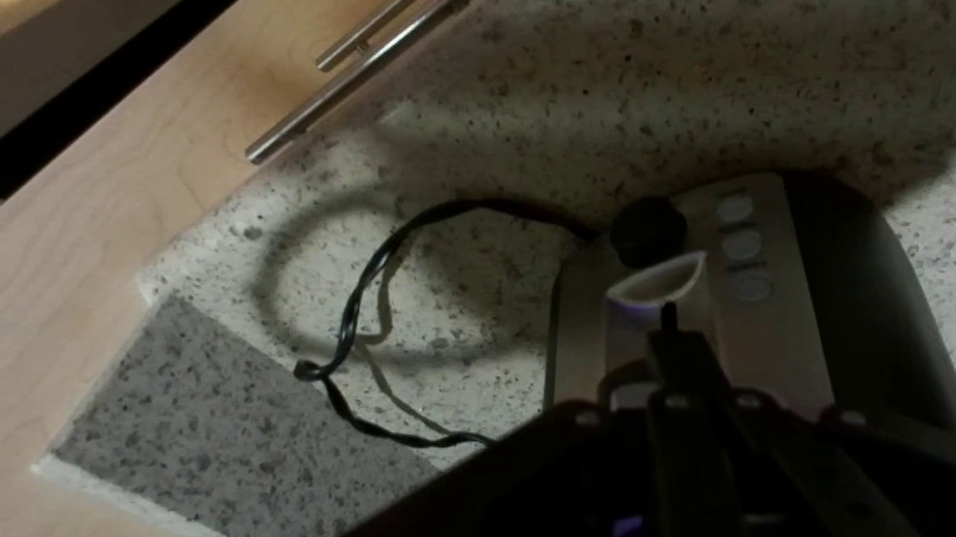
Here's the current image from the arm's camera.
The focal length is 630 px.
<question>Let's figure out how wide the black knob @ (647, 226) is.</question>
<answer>About 0.028 m.</answer>
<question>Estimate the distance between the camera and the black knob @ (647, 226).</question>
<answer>About 0.238 m.</answer>
